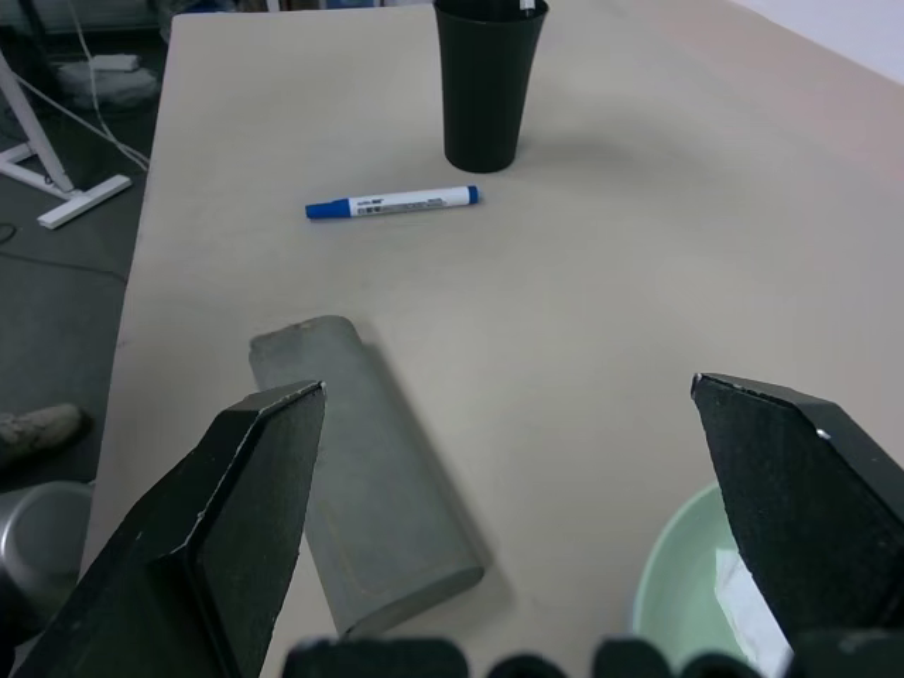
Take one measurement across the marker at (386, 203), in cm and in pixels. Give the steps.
Real size: about 12.5 cm
Opposite edges: (305, 212), (478, 194)
Apparent size = sqrt((478 - 305)^2 + (212 - 194)^2) = 174 px
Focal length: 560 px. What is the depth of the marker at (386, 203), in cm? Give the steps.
Distance from the camera = focal length * real size / apparent size = 560 * 12.5 / 174 = 40.2 cm
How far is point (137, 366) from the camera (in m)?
0.30
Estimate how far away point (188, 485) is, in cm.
6.5
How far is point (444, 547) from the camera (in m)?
0.22
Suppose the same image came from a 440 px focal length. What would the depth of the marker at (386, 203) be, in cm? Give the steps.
Distance from the camera = focal length * real size / apparent size = 440 * 12.5 / 174 = 31.6 cm
